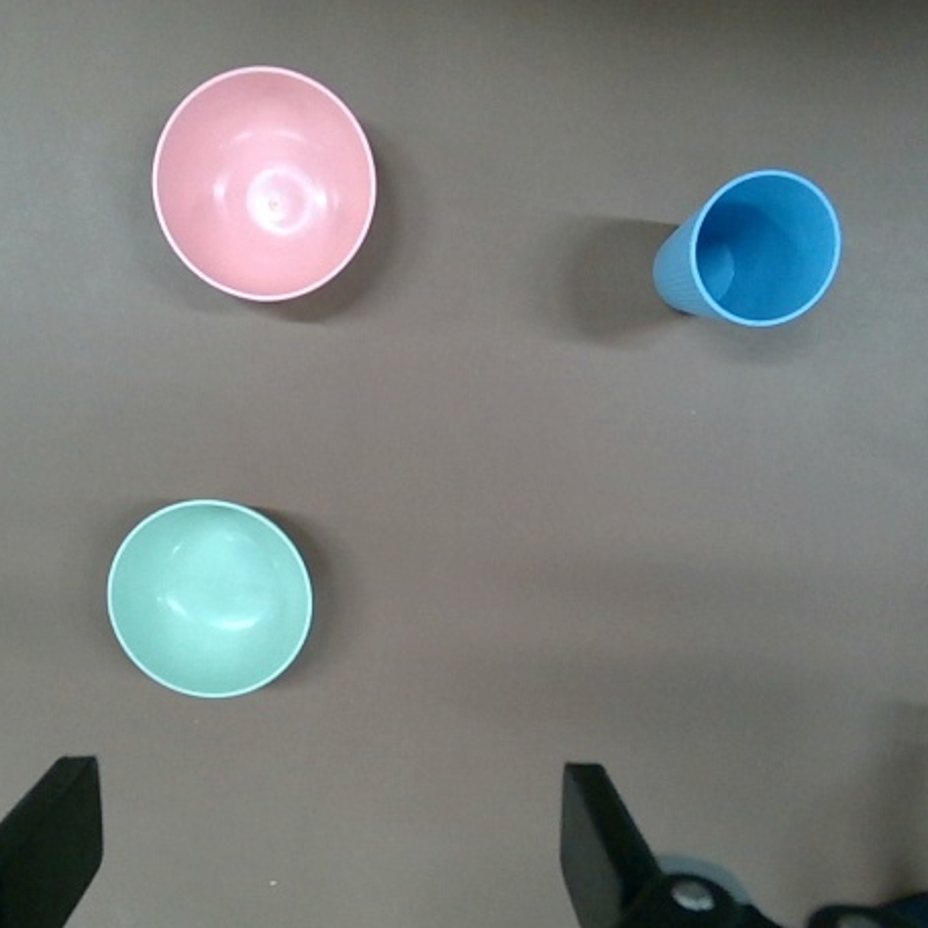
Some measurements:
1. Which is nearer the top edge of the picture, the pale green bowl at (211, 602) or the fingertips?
the pale green bowl at (211, 602)
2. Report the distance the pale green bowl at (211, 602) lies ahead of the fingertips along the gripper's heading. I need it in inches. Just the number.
15.8
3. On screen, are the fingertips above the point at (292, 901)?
yes
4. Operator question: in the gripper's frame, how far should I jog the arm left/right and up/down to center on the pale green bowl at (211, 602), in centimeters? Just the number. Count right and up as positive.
(-11.5, -6.6)
